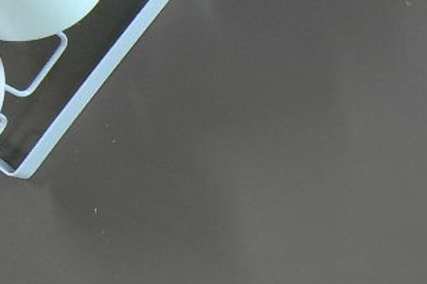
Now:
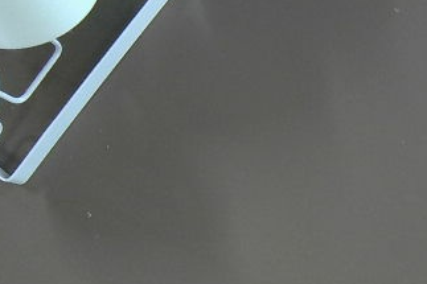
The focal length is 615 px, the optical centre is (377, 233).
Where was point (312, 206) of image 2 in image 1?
[322, 203]
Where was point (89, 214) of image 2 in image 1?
[95, 209]
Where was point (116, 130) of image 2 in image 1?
[123, 124]
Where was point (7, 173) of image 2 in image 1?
[11, 168]
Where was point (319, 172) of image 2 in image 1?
[328, 168]
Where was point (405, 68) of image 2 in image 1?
[416, 62]
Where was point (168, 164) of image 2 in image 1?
[175, 159]
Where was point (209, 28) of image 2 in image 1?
[217, 21]
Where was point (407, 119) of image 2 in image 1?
[419, 115]
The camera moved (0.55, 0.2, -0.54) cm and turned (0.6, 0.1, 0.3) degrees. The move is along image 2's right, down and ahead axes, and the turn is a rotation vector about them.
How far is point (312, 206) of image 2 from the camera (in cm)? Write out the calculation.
Same point in image 1: (322, 203)
Lens distortion: small
Without the rotation = (322, 203) rotated by (-0.6, -0.1, -0.3) degrees = (321, 210)
Disparity in x = 321 - 312 = 9 px, too small to triangulate
Depth: about 36.8 cm
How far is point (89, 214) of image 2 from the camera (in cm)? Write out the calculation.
Same point in image 1: (95, 209)
Lens distortion: small
Without the rotation = (95, 209) rotated by (-0.6, -0.1, -0.3) degrees = (94, 217)
Disparity in x = 94 - 89 = 5 px, too small to triangulate
Depth: about 37.6 cm
